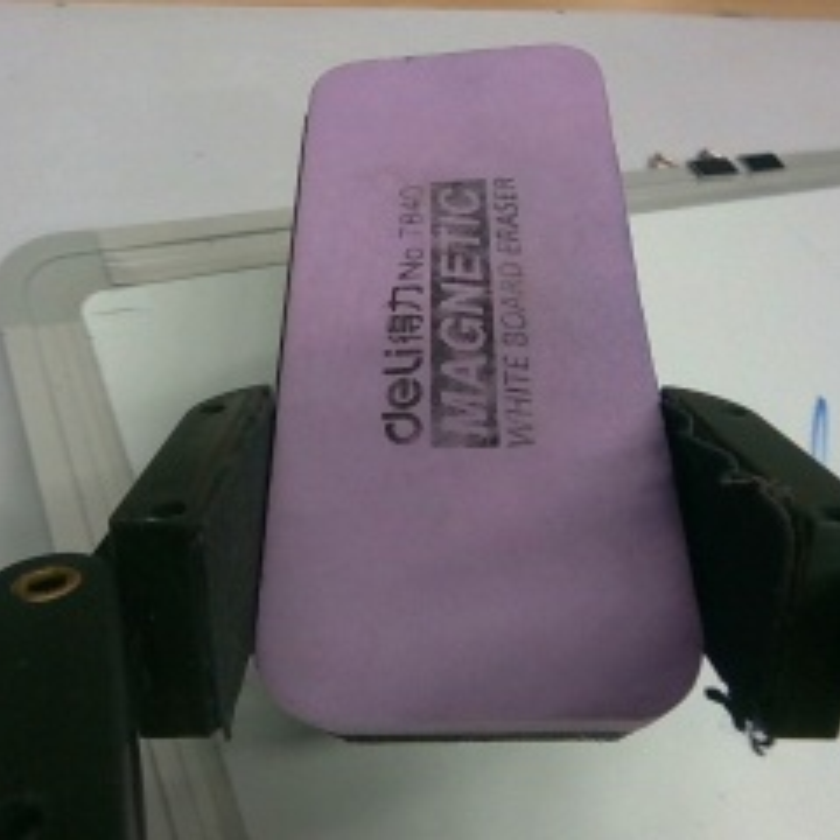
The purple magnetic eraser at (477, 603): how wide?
4.5 centimetres.
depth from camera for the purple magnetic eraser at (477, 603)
8.0 centimetres.
